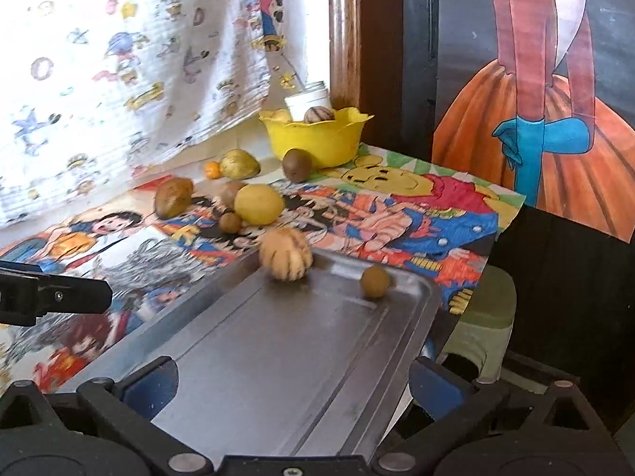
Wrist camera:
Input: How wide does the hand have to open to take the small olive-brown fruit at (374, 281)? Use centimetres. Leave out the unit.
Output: 2.7
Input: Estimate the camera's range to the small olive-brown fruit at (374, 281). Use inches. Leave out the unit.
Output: 12.2
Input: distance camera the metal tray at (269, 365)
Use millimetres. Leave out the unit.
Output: 256
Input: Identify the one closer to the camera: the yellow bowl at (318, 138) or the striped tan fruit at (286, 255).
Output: striped tan fruit
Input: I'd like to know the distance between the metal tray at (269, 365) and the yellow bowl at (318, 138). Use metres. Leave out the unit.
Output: 0.443
